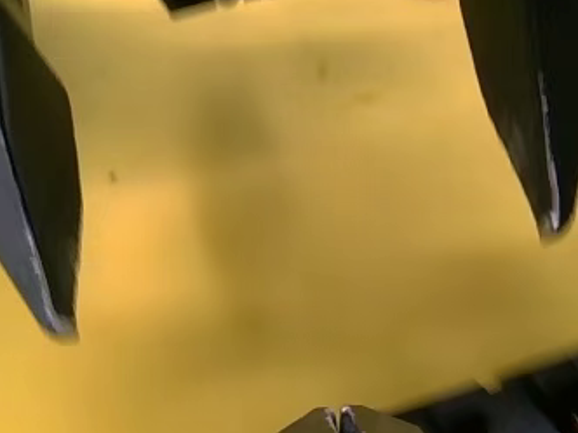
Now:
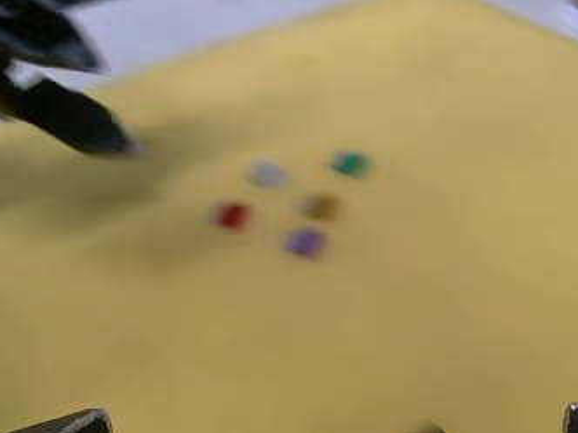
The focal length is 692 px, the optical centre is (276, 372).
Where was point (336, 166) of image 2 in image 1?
out of view
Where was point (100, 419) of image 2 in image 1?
on the gripper
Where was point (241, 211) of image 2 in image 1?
out of view
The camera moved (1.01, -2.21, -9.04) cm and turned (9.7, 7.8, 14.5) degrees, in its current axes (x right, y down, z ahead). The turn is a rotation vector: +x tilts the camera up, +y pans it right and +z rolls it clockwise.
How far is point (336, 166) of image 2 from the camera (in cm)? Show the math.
Match in image 1: out of view, so can't triangulate
Depth by eye ≈ 39.8 cm
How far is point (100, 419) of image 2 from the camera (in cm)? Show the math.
Match in image 1: it moves with the camera, so can't triangulate
Depth by eye ≈ 10.1 cm
